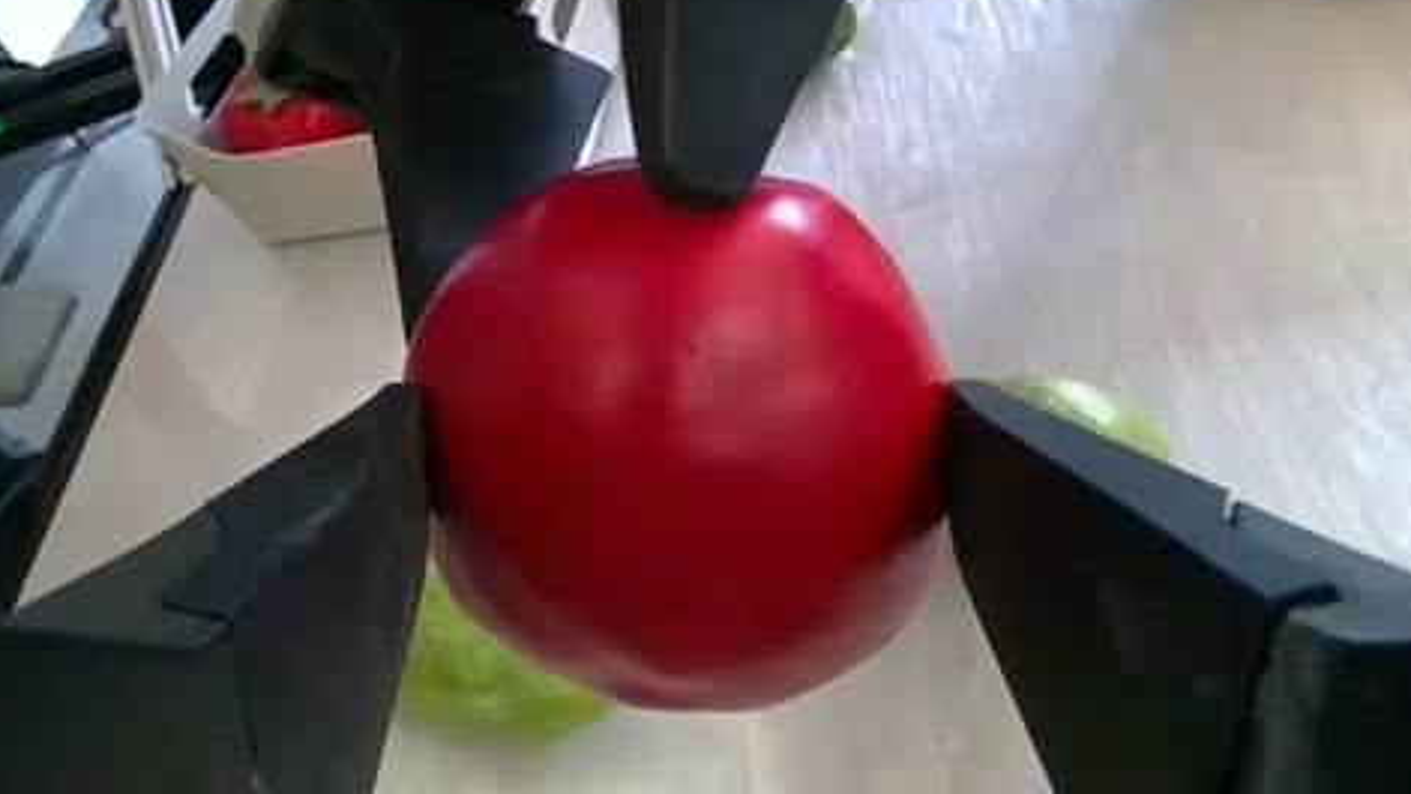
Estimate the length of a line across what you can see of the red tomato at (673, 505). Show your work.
Real span ≈ 5.4 cm
Endpoints: (669, 708), (680, 208)
Span in pixels = √((680 - 669)² + (708 - 208)²) = 500 px
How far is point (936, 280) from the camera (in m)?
0.33
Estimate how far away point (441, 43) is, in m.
0.18
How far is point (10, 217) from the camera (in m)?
0.62
